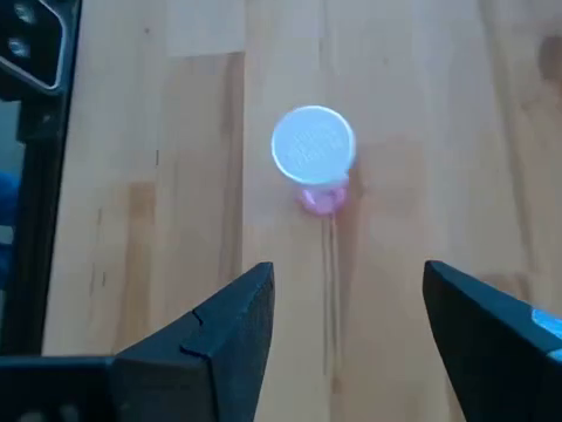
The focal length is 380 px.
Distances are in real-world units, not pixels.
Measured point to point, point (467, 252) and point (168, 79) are 170 millimeters apart.
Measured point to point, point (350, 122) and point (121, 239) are 123 millimeters apart.
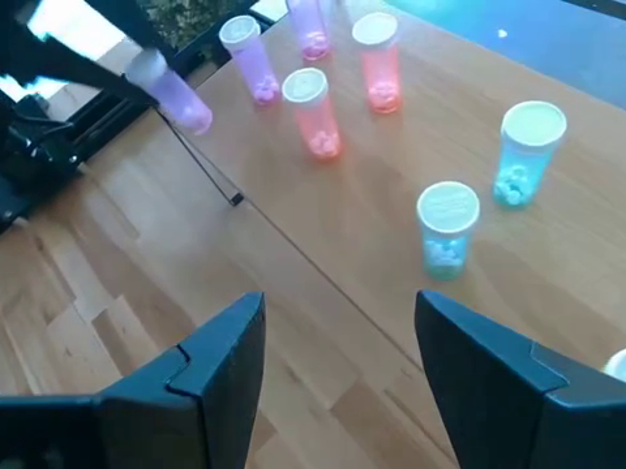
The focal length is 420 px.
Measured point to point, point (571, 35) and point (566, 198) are 1650 millimeters apart.
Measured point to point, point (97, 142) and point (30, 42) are 376 millimeters apart.
